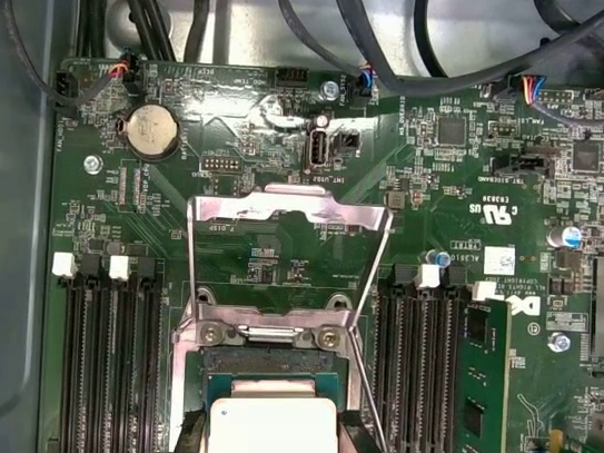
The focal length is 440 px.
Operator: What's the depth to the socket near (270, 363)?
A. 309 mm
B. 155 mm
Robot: B. 155 mm
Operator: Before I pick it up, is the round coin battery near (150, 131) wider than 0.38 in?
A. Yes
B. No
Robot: A. Yes
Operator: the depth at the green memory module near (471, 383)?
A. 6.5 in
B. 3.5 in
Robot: A. 6.5 in
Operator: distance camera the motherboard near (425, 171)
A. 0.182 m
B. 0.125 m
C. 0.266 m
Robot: A. 0.182 m
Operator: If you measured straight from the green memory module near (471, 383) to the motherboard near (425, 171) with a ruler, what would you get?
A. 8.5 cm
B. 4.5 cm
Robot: A. 8.5 cm
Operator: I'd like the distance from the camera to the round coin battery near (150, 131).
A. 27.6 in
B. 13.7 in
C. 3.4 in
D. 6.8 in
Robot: D. 6.8 in
